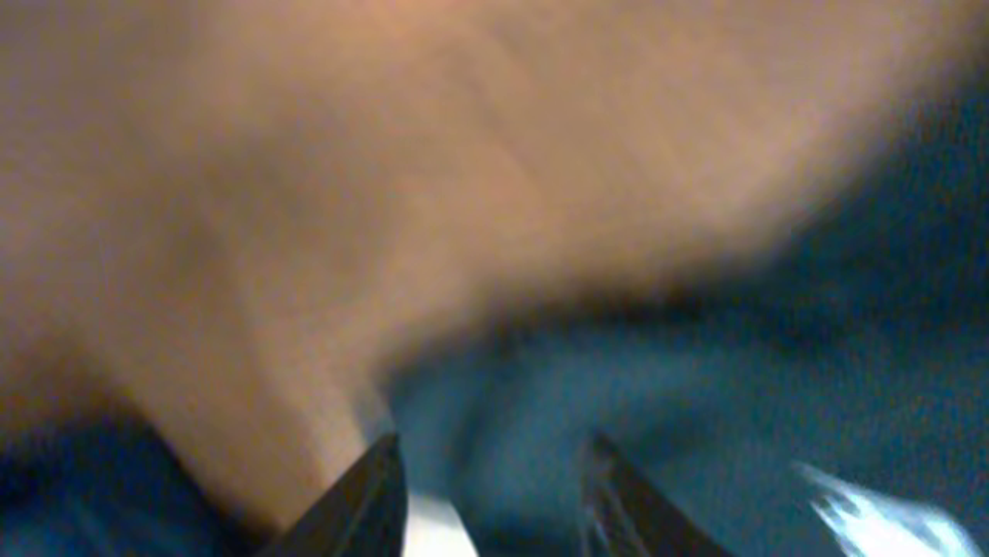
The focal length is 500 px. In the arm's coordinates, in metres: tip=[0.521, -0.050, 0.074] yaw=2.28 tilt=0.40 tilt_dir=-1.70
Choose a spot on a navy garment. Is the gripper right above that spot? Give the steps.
Navy garment: at (819, 370)
Going straight down, the gripper lands at: (553, 349)
Offset right in the picture ≈ 0.077 m
Offset up in the picture ≈ 0.001 m
Picture right, in the arm's axes = (cos(yaw), sin(yaw)) = (cos(2.28), sin(2.28)) = (-0.651, 0.759)
Picture up, in the arm's axes = (-sin(yaw), cos(yaw)) = (-0.759, -0.651)
Move = offset right * picture right + offset up * picture up = 0.077 * (-0.651, 0.759) + 0.001 * (-0.759, -0.651) = (-0.051, 0.058) m
Target = tip + move = (0.521, -0.050) + (-0.051, 0.058) = (0.470, 0.008) m
Length of the move = sqrt((-0.051)^2 + 0.058^2) = 0.077 m
Lined up (within 0.02 m)? 0.077 >= 0.02, so no
